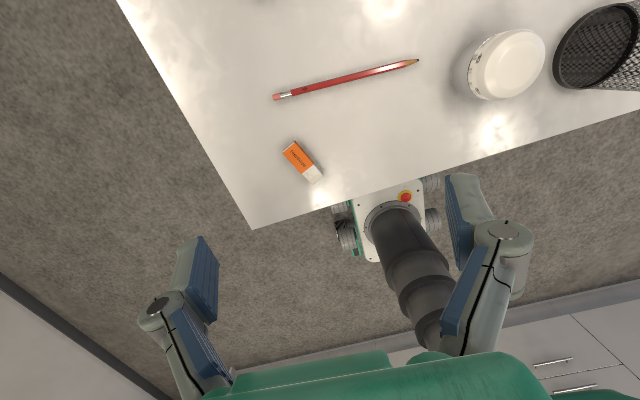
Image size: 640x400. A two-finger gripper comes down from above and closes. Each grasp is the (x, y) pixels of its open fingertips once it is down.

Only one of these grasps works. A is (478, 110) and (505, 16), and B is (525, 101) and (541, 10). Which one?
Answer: A

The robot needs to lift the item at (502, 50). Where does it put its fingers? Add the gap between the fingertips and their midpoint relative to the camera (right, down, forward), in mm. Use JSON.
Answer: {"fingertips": [[482, 108], [506, 19]], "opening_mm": 83, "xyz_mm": [185, -141, 250]}

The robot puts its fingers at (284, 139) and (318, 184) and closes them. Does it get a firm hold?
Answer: Yes

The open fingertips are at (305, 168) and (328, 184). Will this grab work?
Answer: No

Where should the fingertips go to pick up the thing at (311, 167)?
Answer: [[291, 172], [316, 151]]

